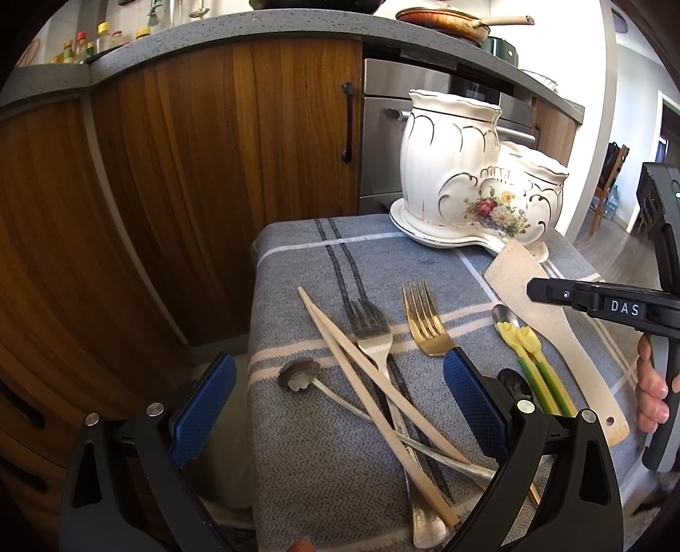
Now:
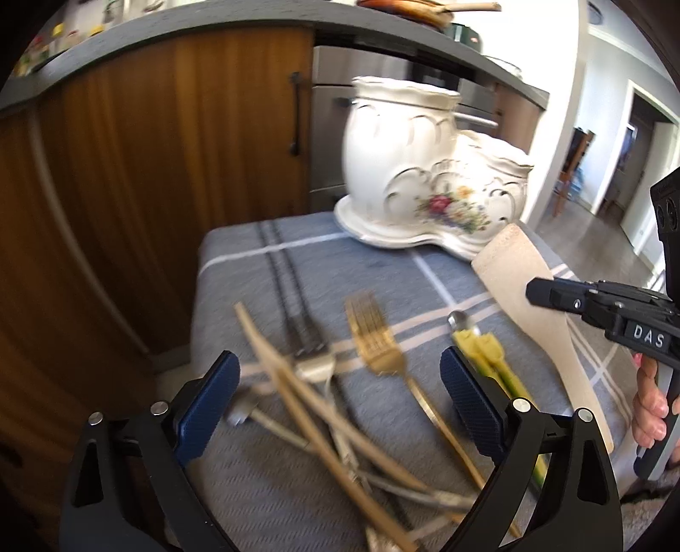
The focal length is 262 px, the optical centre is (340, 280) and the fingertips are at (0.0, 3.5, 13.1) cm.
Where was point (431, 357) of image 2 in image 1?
[476, 345]
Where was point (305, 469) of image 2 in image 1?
[358, 438]
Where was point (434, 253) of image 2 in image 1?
[478, 255]
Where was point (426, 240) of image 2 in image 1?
[473, 241]
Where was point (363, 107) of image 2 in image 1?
[419, 117]
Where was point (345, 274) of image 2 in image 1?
[399, 269]
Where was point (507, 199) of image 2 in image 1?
[544, 204]
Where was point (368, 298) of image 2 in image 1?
[421, 289]
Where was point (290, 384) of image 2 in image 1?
[350, 359]
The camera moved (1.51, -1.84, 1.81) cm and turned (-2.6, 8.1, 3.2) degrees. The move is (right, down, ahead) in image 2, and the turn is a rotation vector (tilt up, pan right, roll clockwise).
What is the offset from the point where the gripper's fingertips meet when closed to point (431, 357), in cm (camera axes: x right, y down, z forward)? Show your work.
Match in image 1: (476, 345)
Lens distortion: significant, but it mostly cancels in the depth
With the camera's turn undone = (476, 345) rotated by (2.6, -8.1, -3.2) degrees = (434, 323)
Shift in y = 323 − 357 = -34 px
Pixels from centre = 323 − 280 = 43 px
Depth = (focal length × move down − pixels from centre × move ahead) / shift = (262 × (-1.84) − 43 × 1.81) / (-34) = (-482.08 − 77.83) / (-34) = -559.91 / (-34) = 16.5 cm
Right of the camera ≈ 6.2 cm
Down from the camera ≈ 5.2 cm
Offset = (right, down, depth) − fingertips = (6.2, 5.2, 16.5) − (0.0, 3.5, 13.1) = (6.2, 1.7, 3.4) cm
Between the fingers? no
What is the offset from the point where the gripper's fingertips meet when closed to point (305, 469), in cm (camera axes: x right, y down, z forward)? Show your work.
Match in image 1: (358, 438)
Lens distortion: too large to triangulate
Depth by eye ≈ 11.1 cm
Right of the camera ≈ -1.8 cm
Down from the camera ≈ 9.9 cm
Offset = (right, down, depth) − fingertips = (-1.8, 9.9, 11.1) − (0.0, 3.5, 13.1) = (-1.8, 6.4, -2.0) cm
Between the fingers? no
